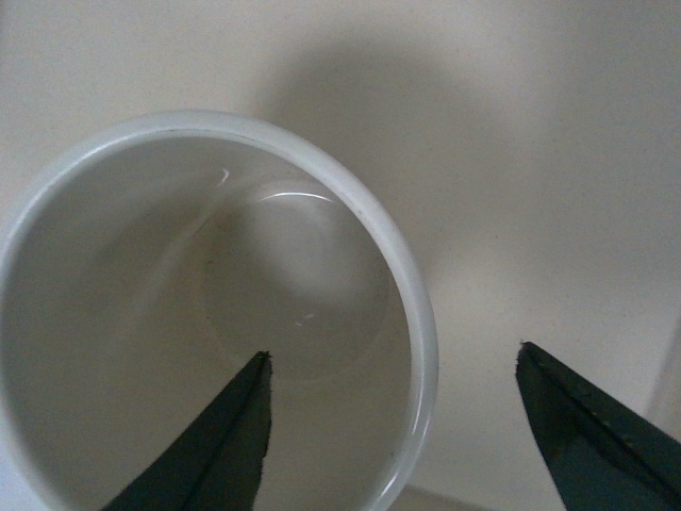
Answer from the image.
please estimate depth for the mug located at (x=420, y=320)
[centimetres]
7.9 centimetres

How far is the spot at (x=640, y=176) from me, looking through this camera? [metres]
0.150 metres

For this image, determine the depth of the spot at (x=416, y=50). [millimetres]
154 millimetres

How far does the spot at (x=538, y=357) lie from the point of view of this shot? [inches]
3.6 inches

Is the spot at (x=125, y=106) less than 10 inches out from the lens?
Yes

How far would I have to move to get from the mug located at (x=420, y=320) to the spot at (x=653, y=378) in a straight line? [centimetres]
13.0 centimetres

